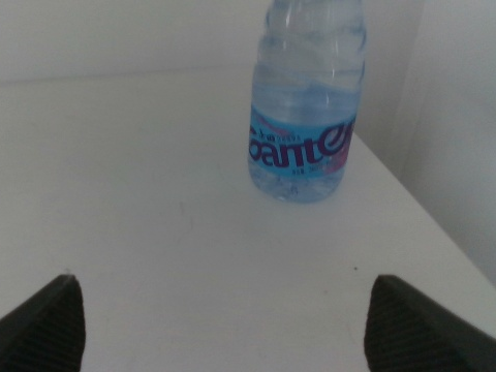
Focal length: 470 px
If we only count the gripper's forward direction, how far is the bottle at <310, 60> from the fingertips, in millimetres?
159 mm

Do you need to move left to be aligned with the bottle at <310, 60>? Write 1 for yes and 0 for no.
0

